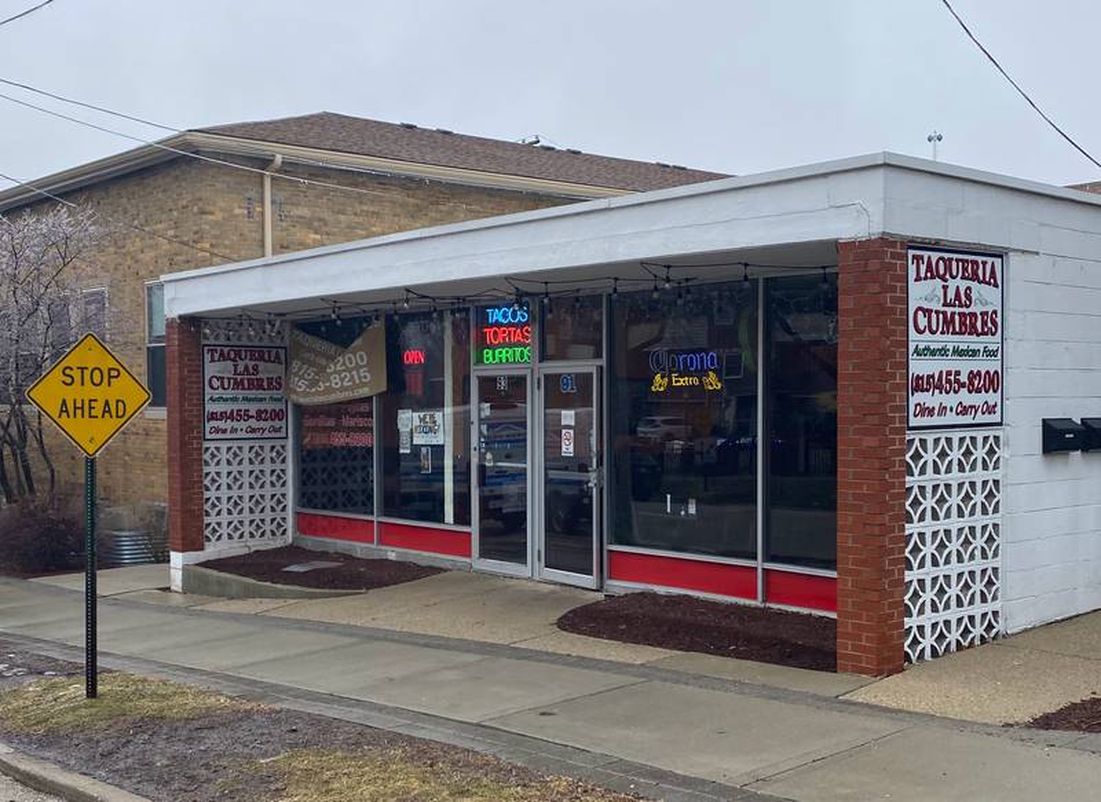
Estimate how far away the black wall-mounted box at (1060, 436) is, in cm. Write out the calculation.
Endpoints: (1041, 436), (1083, 436)
True size ≈ 33.1 cm
Apparent size = 1083 − 1041 = 42 px
Focal length ≈ 1190 px
Depth = focal length × true size ÷ apparent size = 1190 × 33.1 ÷ 42 = 937.8 cm
